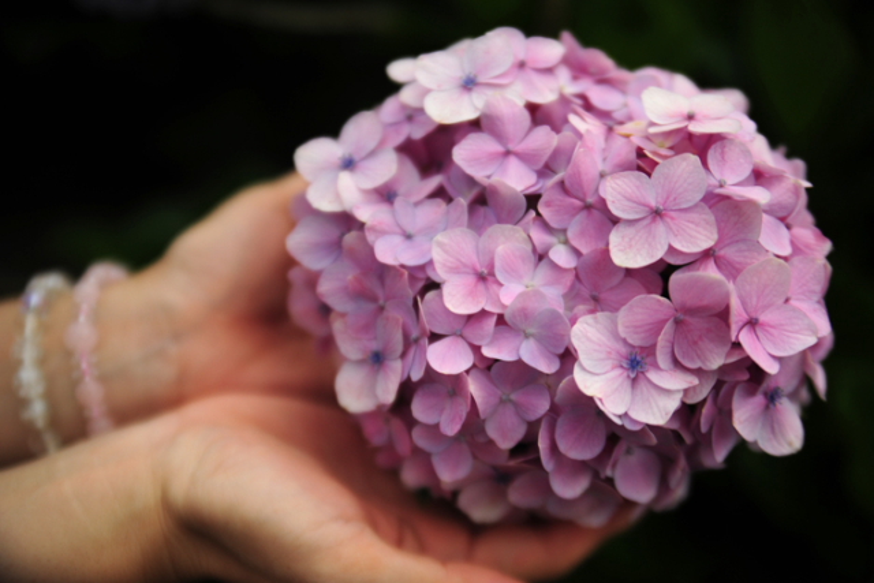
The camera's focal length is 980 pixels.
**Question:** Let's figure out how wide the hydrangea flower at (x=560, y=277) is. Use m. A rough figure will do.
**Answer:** ~0.14 meters

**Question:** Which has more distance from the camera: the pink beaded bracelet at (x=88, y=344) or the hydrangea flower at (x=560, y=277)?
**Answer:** The pink beaded bracelet

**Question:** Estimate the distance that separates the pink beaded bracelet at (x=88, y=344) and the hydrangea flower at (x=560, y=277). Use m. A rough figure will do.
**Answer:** ~0.17 meters

